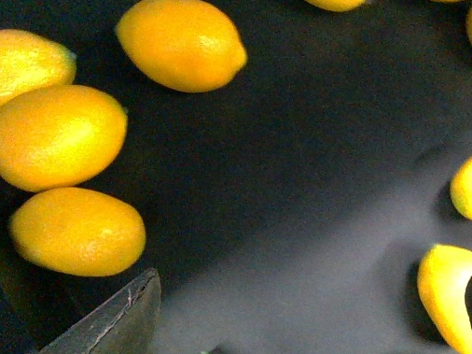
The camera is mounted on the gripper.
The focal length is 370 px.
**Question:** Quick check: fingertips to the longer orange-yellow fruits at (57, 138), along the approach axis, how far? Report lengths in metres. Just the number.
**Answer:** 0.132

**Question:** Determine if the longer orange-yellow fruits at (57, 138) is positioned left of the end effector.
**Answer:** yes

